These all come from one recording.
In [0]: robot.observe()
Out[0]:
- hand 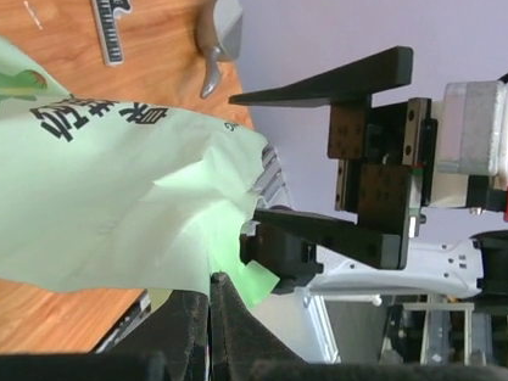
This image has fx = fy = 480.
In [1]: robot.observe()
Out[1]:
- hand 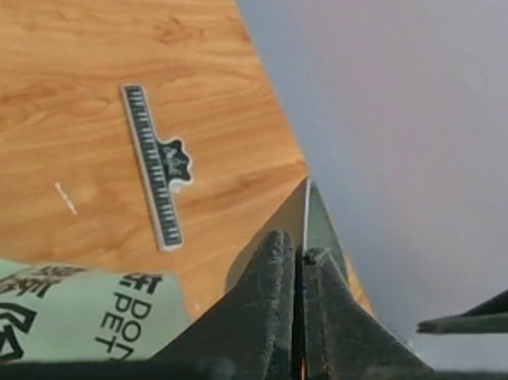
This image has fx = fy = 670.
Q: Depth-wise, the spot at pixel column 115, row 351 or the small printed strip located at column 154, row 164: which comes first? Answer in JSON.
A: {"answer": "spot at pixel column 115, row 351"}
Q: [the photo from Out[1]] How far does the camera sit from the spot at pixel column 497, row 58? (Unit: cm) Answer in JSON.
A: {"answer_cm": 73.3}
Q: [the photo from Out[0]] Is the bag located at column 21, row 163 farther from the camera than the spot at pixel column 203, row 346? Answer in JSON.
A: {"answer": true}
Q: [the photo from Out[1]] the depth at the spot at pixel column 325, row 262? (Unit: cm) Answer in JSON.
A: {"answer_cm": 12.8}
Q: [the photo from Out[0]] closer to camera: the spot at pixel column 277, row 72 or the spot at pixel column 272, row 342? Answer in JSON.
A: {"answer": "spot at pixel column 272, row 342"}
